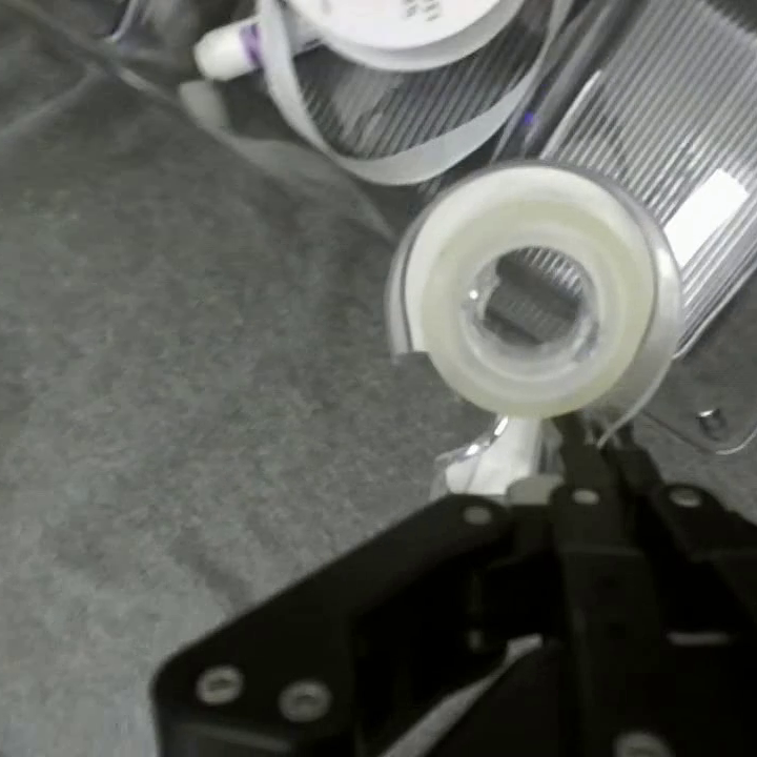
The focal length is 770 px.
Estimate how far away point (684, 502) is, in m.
0.126
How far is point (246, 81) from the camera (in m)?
0.258
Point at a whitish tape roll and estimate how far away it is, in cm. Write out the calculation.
Pixel: (529, 206)
Edge pixels: (390, 279), (680, 301)
Size in pixels = √((680 − 390)² + (301 − 279)²) = 291 px
Actual size ≈ 6.4 cm
Distance from the camera = focal length × actual size / size in pixels = 770 × 6.4 / 291 = 16.9 cm
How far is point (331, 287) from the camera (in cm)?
29.2
